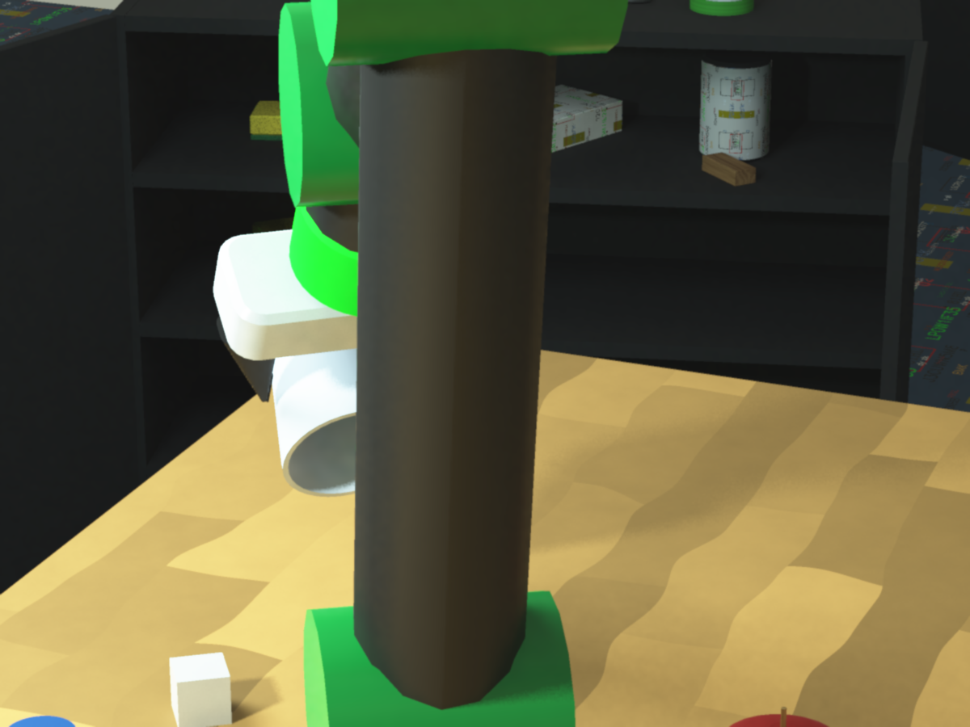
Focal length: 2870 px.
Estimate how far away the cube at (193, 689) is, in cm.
141.1
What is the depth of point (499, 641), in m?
1.148
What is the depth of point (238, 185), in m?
3.016
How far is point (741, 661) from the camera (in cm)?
149.5
